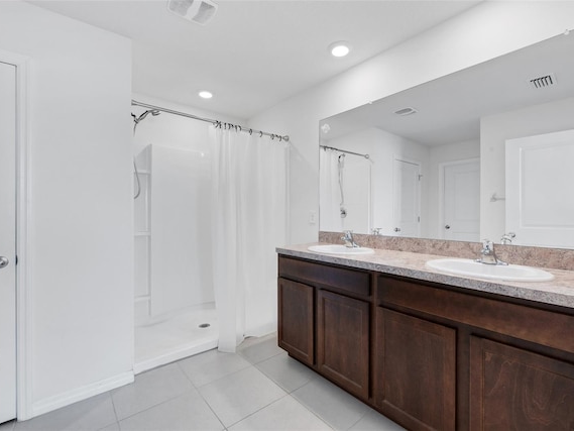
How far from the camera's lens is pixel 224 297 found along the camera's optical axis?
97.1 inches

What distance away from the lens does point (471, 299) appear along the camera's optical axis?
3.91 ft

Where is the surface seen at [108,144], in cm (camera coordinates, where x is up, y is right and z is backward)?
(47, -119, -190)

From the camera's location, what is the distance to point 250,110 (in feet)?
11.0

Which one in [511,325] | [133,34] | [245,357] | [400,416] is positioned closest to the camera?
[511,325]

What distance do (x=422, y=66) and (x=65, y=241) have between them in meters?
2.55

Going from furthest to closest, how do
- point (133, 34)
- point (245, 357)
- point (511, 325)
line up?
point (245, 357) → point (133, 34) → point (511, 325)

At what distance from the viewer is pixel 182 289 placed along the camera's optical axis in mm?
3203

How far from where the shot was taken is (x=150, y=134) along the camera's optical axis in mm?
3057

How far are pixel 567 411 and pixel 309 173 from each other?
2.24m

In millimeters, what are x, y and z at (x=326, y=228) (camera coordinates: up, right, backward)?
(-122, 373, -2650)

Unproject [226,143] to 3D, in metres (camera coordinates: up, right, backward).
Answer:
(0.64, -0.53, -2.52)

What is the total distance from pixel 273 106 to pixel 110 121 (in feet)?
5.74

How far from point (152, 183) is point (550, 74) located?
3.20 m

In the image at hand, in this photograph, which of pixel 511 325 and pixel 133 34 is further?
pixel 133 34

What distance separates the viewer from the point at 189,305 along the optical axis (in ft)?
10.7

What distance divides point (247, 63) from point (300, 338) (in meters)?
2.20

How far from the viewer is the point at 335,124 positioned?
2.49 metres

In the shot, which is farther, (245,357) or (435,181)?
(245,357)

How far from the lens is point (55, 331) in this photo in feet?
5.65

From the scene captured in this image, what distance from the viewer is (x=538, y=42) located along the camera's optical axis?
142cm

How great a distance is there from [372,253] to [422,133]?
932mm

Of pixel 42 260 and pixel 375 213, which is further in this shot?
pixel 375 213
